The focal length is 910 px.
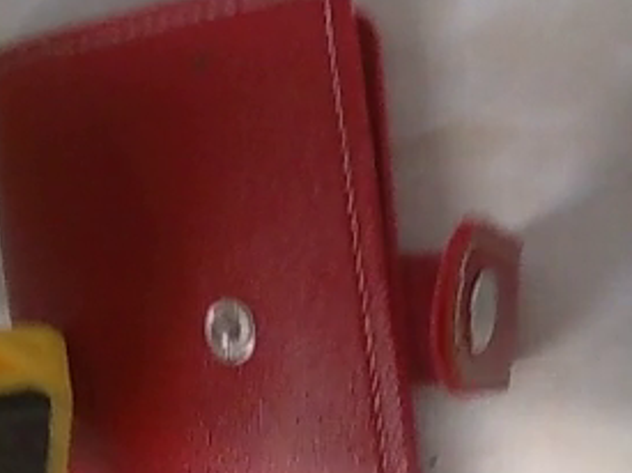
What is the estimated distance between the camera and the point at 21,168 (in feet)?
0.510

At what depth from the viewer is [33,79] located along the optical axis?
0.152 metres

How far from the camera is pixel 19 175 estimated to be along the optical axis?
0.156 metres

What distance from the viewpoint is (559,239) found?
0.466ft

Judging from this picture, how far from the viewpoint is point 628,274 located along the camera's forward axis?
139mm

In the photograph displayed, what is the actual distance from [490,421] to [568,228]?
3.4cm

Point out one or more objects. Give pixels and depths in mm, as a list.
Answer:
- metal stud [230, 331]: 140 mm

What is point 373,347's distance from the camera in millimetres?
131

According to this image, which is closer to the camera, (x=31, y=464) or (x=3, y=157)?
(x=31, y=464)

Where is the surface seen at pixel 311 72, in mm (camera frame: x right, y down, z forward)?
(-1, -24, 131)

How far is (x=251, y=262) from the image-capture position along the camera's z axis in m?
0.137

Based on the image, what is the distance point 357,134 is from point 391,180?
0.023 m

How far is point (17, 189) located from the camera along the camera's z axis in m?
0.156

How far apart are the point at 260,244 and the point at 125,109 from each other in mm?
32

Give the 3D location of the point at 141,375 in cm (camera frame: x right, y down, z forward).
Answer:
(-2.9, 2.3, 14.8)

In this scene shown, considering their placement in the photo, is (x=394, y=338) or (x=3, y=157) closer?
(x=394, y=338)

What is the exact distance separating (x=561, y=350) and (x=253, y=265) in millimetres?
50
